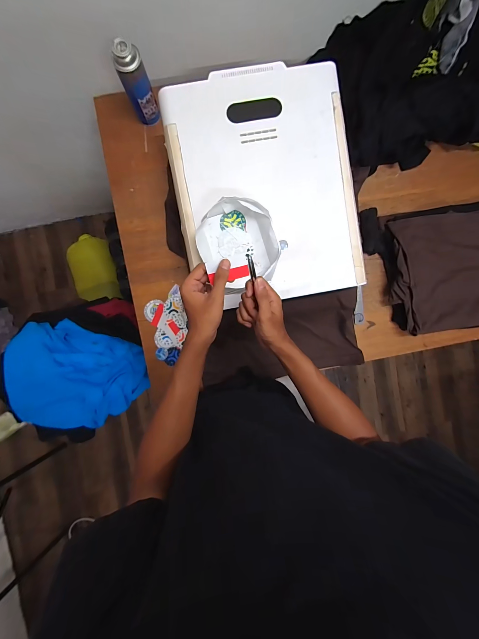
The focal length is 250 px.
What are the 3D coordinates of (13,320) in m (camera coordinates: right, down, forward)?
(-1.360, 0.005, 1.489)

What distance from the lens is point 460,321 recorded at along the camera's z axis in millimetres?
745

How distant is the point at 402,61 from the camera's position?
0.618 meters

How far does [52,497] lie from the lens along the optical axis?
1469 mm

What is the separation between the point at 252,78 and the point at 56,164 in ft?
4.227

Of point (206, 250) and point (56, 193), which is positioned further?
point (56, 193)

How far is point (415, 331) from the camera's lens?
700 mm

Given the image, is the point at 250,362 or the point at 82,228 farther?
the point at 82,228

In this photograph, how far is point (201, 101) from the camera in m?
0.543

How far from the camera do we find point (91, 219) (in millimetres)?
1494

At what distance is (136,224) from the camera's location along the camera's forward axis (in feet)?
2.325

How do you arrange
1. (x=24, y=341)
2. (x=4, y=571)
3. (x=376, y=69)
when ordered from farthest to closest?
1. (x=4, y=571)
2. (x=24, y=341)
3. (x=376, y=69)

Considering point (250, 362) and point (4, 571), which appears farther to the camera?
point (4, 571)

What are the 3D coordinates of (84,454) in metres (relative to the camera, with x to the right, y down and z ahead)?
(-0.942, 0.824, 1.510)

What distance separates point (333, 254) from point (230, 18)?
73.1cm

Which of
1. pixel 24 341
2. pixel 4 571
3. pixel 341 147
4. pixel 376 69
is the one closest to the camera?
pixel 341 147

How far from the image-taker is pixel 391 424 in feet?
5.154

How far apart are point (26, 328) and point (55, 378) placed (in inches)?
7.69

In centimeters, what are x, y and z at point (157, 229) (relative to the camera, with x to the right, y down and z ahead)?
(-23.3, -25.7, 70.9)

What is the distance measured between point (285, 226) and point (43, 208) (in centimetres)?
156.8

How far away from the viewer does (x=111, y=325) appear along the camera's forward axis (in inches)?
34.73

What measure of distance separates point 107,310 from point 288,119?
0.777m

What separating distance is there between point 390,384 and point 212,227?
1548mm
